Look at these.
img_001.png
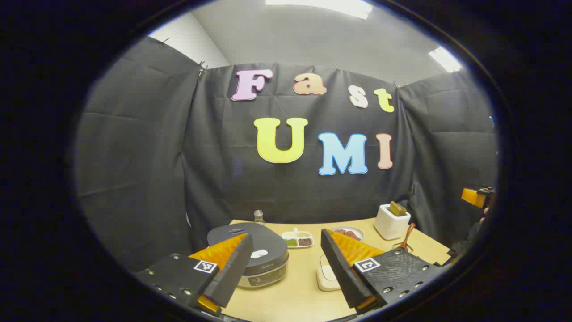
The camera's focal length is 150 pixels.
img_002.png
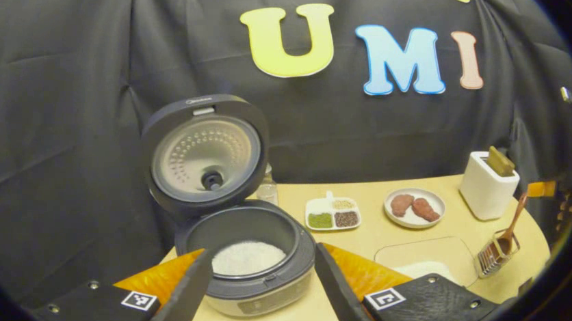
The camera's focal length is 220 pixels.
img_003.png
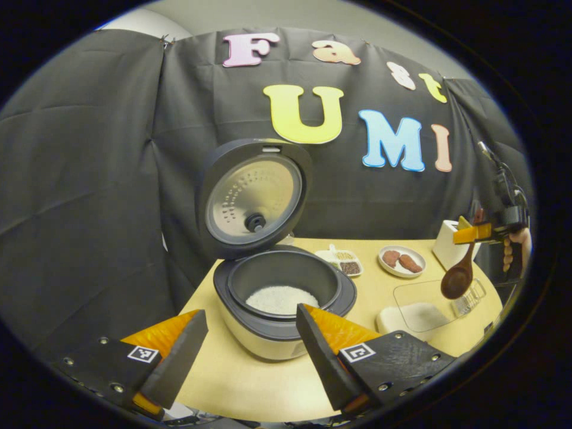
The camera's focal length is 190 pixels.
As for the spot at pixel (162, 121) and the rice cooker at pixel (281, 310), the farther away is the spot at pixel (162, 121).
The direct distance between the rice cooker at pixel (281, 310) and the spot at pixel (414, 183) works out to 0.91m.
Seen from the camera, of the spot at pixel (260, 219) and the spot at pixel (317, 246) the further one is the spot at pixel (317, 246).
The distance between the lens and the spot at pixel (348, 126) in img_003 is 0.73m.
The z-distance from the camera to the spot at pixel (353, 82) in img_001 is 0.93m.
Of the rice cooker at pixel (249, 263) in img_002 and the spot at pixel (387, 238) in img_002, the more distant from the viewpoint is the spot at pixel (387, 238) in img_002.
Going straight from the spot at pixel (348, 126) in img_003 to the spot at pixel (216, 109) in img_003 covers 0.58m.
